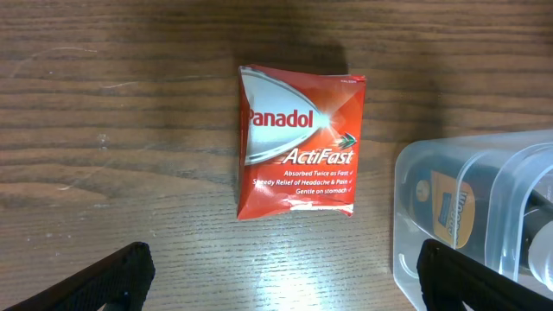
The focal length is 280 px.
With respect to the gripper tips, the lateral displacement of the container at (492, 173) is 9.5cm right.
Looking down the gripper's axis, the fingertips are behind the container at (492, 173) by 3.6cm.
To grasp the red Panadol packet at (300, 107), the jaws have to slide right.
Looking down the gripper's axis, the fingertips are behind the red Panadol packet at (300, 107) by 7.3cm.
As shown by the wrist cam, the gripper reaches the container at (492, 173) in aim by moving up.
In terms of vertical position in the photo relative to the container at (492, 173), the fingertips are further down.
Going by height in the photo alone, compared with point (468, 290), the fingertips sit higher.
